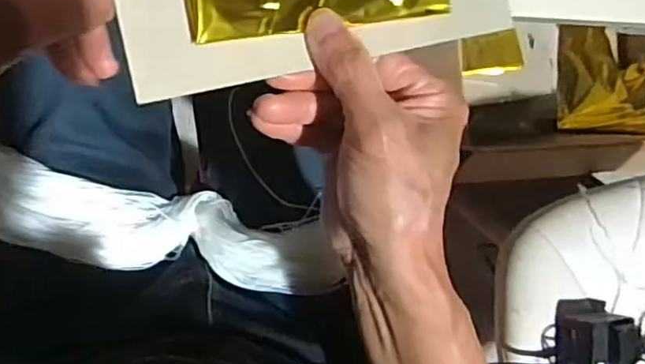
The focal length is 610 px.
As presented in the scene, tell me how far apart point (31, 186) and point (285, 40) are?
0.723 feet

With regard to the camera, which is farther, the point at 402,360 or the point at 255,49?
the point at 402,360

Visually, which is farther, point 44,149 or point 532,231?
point 532,231

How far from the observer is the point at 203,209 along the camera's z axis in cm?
47.5

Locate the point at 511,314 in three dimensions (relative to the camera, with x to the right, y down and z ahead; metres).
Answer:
(0.206, 0.149, 0.714)

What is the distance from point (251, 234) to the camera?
0.440 meters

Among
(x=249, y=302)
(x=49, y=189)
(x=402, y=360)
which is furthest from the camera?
(x=249, y=302)

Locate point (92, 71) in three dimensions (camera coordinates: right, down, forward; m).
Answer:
(-0.104, -0.050, 0.263)

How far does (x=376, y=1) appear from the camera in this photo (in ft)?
1.002

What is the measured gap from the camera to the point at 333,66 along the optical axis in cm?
29.2

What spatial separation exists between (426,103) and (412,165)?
0.117 feet

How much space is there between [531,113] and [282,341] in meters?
0.953

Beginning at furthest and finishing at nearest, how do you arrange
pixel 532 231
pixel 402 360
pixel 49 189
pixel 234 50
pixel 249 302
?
pixel 532 231
pixel 249 302
pixel 49 189
pixel 402 360
pixel 234 50

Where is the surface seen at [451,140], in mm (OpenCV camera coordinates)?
(62, -20, 312)

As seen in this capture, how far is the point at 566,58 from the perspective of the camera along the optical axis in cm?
121.7

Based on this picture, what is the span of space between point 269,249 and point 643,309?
54.0 centimetres

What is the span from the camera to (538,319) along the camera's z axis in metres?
0.718

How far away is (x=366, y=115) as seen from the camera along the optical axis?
0.286m

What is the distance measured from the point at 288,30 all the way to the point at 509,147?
3.418 feet

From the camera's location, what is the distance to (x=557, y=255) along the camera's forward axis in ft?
2.411

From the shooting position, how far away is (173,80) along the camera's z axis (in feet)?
0.888

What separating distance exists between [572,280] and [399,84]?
1.710ft

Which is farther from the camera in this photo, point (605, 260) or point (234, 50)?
point (605, 260)
